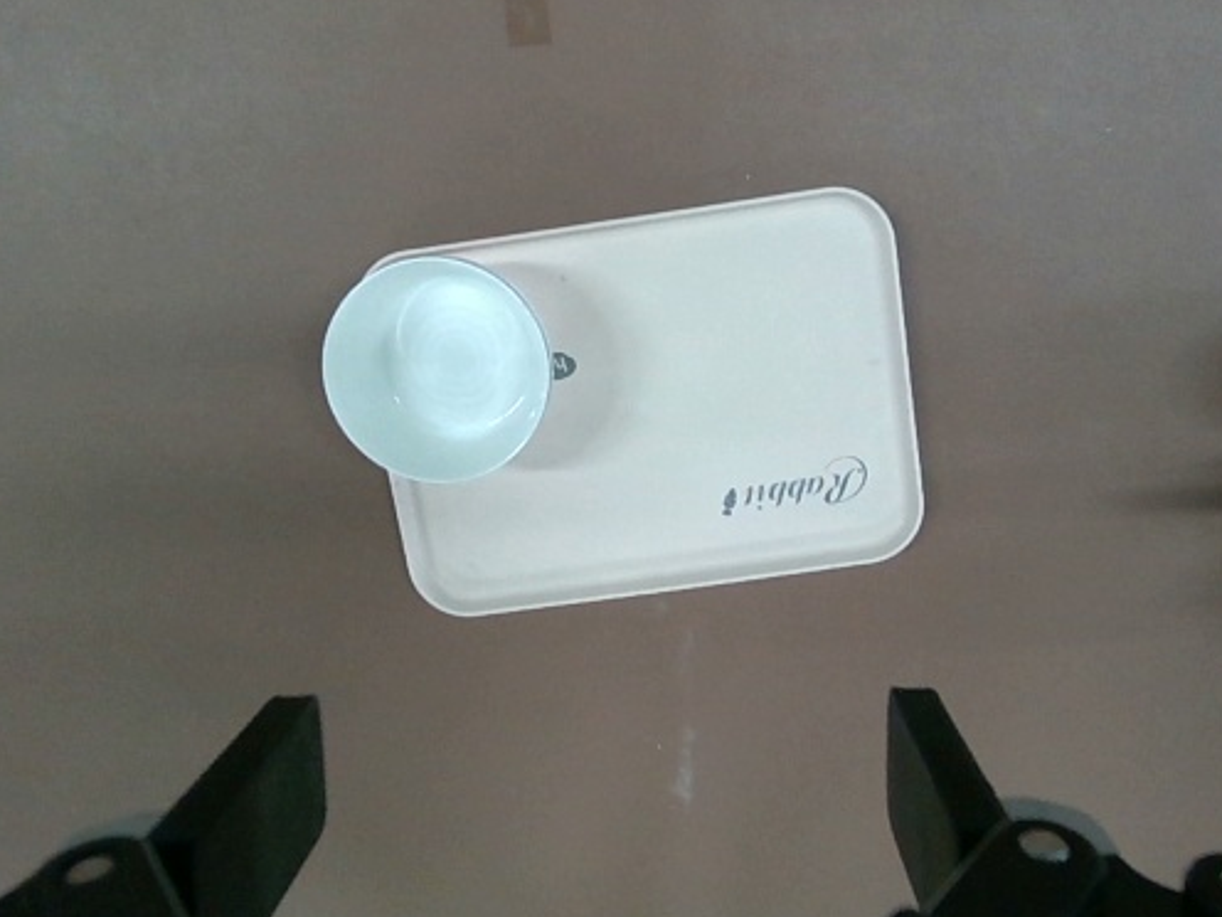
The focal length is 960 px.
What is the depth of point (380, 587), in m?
0.58
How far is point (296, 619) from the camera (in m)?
0.58
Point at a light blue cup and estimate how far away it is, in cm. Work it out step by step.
Location: (434, 348)
Edge pixels: (323, 369), (550, 369)
Apparent size = 550 - 323 = 227 px
Actual size ≈ 11.7 cm
Depth = focal length × actual size / apparent size = 960 × 11.7 / 227 = 49.5 cm
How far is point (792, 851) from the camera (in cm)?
60.3
